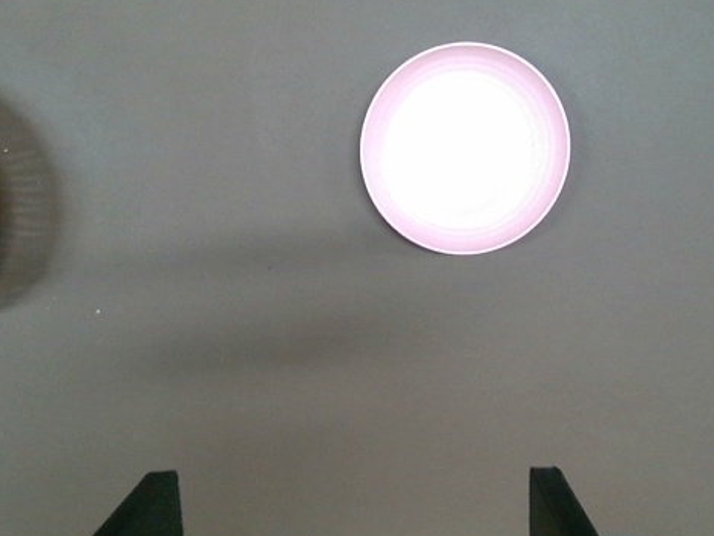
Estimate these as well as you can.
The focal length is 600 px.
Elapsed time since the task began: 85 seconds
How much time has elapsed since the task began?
The elapsed time is 85 seconds.
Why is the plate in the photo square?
The plate is not square; it is round.
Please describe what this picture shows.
The picture shows a round, pale pink plate with a bright white centre on a plain grey surface, with part of a dark, rounded shape at the left edge and two dark gripper fingers at the bottom.
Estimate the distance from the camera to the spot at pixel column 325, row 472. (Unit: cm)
Approximately 65.1 cm.
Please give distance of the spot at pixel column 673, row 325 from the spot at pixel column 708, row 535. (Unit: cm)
Approximately 24.7 cm.
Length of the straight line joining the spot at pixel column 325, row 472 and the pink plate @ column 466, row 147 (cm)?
Approximately 37.6 cm.
